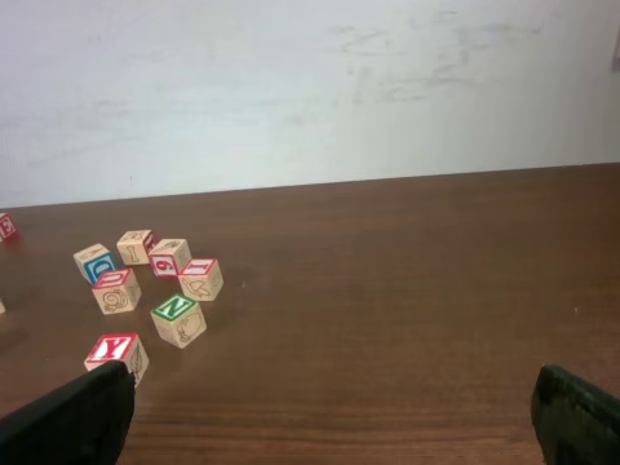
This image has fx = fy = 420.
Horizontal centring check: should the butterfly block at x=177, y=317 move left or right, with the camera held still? Right.
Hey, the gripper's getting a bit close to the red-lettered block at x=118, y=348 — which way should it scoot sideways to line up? Left.
